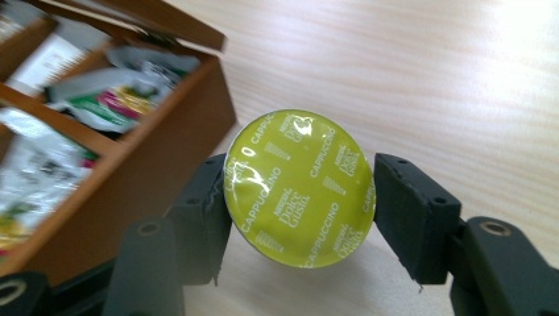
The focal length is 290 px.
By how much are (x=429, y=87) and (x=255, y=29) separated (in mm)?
141

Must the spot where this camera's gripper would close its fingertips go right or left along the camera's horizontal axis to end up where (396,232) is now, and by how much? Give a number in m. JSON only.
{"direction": "right", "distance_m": 0.025}

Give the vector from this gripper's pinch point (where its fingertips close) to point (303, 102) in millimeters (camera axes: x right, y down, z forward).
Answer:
(8, -43, 76)

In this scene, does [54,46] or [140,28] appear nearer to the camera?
[140,28]

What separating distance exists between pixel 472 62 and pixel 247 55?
16.0cm

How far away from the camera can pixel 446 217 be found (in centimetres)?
6.8

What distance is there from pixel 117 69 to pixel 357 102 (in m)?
0.140

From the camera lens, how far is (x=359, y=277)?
13.1cm

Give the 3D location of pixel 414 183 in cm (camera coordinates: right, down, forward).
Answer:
(3.6, 0.7, 7.6)

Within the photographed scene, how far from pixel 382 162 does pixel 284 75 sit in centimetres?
13.1

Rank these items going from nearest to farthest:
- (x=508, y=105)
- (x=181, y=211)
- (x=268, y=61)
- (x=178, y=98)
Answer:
(x=181, y=211) < (x=178, y=98) < (x=508, y=105) < (x=268, y=61)

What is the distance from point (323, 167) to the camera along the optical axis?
0.087 meters

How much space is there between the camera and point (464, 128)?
0.549 feet

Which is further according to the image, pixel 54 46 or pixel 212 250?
pixel 54 46

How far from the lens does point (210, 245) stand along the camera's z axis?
7.2 cm

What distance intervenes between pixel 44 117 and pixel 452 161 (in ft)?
0.665

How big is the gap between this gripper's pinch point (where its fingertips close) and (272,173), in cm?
3.1

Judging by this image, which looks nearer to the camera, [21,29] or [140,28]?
[140,28]

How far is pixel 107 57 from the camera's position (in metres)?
0.156

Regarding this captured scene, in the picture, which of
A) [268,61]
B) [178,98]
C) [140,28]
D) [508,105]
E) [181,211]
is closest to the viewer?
[181,211]

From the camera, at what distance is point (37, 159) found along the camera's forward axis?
0.125 m

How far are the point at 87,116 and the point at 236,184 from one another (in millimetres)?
95

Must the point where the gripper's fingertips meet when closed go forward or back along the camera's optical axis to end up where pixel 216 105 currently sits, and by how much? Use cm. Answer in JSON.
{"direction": "forward", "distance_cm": 4.5}

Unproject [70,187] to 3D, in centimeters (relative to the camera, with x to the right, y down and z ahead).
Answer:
(-8.6, 1.2, 11.7)

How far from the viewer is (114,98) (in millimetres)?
137

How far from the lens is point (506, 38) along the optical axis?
0.206m

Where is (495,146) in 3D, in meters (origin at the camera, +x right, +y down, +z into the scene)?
(0.121, -0.006, 0.159)
